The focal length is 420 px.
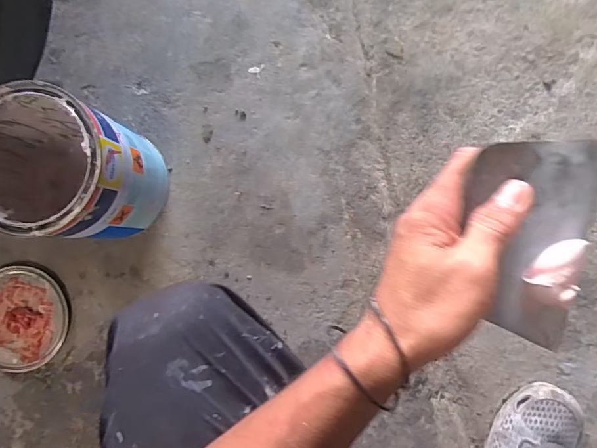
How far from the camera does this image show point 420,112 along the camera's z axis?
65.1 centimetres

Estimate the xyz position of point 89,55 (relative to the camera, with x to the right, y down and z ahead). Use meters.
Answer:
(-0.328, -0.264, 0.653)

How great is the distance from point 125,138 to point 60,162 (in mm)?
182

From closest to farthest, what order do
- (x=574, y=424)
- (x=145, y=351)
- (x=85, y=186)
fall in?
1. (x=145, y=351)
2. (x=85, y=186)
3. (x=574, y=424)

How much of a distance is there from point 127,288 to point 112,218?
164 millimetres

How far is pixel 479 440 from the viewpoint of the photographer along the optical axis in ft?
2.116

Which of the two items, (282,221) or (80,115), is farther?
(282,221)

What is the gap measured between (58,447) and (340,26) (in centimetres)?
77.7

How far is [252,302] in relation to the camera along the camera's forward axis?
0.617 meters

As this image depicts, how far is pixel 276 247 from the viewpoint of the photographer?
2.064ft

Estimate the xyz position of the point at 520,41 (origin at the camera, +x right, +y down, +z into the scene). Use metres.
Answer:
(0.333, -0.274, 0.642)

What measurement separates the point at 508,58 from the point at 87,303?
29.25 inches

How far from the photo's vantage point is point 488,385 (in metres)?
0.642

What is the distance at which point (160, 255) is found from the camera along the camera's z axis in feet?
2.087

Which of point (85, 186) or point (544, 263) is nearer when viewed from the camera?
point (544, 263)

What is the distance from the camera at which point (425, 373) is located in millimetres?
641

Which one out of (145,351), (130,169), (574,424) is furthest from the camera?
(574,424)

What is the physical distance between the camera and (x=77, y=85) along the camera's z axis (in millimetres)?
638

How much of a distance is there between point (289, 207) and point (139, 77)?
305mm

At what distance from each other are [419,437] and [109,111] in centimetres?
67.9

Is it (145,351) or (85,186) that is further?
(85,186)

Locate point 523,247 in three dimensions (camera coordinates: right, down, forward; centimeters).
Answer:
(15.0, 1.6, 28.5)

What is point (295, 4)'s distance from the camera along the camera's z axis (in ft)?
2.101
